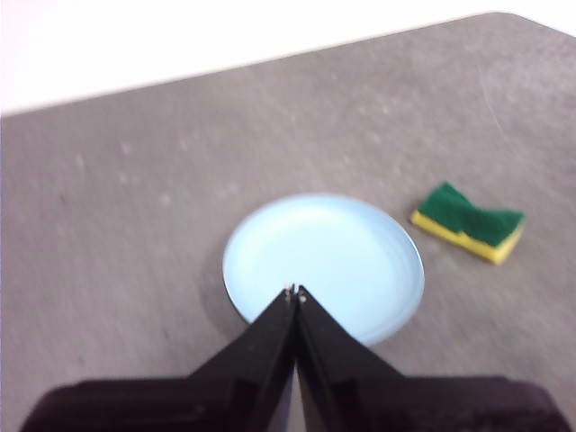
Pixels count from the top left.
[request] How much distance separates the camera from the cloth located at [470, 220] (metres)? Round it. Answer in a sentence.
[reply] The z-distance from the camera to the cloth located at [470, 220] is 0.45 m.
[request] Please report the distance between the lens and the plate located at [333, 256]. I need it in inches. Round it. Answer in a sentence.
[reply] From the lens, the plate located at [333, 256] is about 17 in away.
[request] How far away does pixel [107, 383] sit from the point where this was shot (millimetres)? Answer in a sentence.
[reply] From the viewpoint of this photo, pixel [107, 383] is 57 mm away.
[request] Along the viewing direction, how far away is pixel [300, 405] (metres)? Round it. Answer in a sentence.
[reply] The range from the camera to pixel [300, 405] is 0.34 m.
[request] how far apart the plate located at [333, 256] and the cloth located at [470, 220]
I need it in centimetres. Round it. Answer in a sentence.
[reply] The plate located at [333, 256] and the cloth located at [470, 220] sit about 16 cm from each other.
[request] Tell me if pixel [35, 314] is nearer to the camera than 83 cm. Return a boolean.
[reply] True
